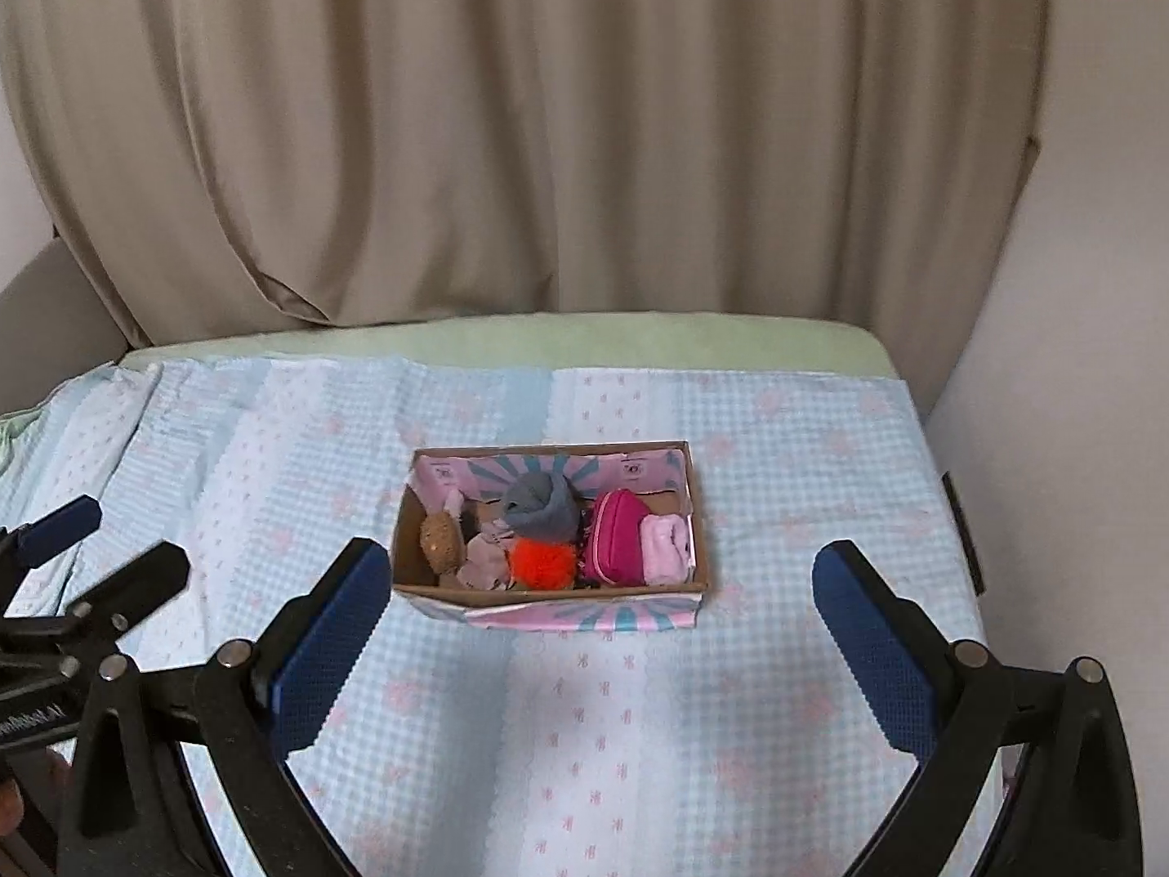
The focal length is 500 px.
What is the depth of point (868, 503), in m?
0.558
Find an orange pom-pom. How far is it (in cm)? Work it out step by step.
Pixel: (542, 562)
Edge pixels: (507, 564), (576, 564)
Apparent size = 576 - 507 = 69 px
Real size ≈ 7.2 cm
Distance from the camera = focal length · real size / apparent size = 500 · 7.2 / 69 = 52.2 cm
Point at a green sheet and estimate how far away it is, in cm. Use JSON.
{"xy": [516, 340], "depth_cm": 82.1}
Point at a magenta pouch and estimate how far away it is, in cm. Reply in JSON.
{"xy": [614, 546], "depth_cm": 49.9}
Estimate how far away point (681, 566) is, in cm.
48.1
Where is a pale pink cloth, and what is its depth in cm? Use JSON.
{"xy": [667, 546], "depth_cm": 49.8}
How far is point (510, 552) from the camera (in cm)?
53.1
